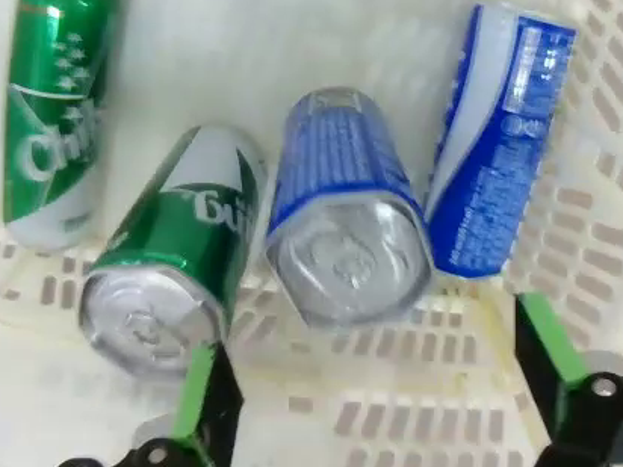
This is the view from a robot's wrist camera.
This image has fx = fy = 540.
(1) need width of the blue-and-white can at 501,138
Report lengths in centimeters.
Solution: 5 cm
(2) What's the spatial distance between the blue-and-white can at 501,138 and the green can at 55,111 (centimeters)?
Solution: 20 cm
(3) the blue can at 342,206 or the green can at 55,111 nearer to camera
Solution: The blue can
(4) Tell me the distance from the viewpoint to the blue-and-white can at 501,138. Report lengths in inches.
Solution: 10 in
